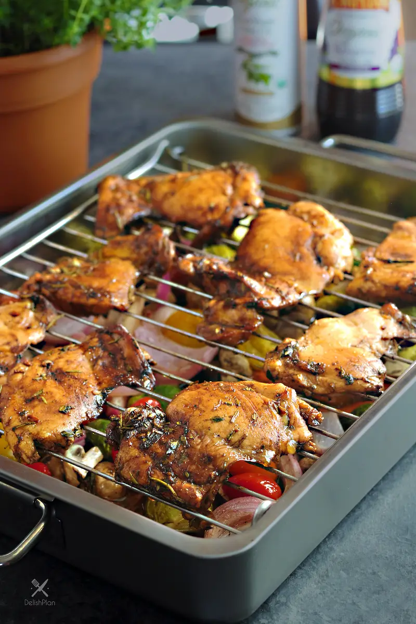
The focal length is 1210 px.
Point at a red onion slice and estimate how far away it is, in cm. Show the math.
Location: (234, 515)
Edges: (204, 536), (258, 498)
Span in pixels = sqrt((258 - 204)^2 + (536 - 498)^2) = 66 px
Physical span ≈ 3.2 cm
Distance from the camera = focal length * physical span / span in pixels = 1210 * 3.2 / 66 = 58.7 cm
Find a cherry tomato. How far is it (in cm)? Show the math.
Location: (252, 485)
Edges: (222, 485), (280, 489)
Span in pixels = sqrt((280 - 222)^2 + (489 - 485)^2) = 58 px
Physical span ≈ 2.9 cm
Distance from the camera = focal length * physical span / span in pixels = 1210 * 2.9 / 58 = 60.5 cm
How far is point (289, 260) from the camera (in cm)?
73.1
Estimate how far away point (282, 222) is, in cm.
75.3
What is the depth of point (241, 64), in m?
0.90
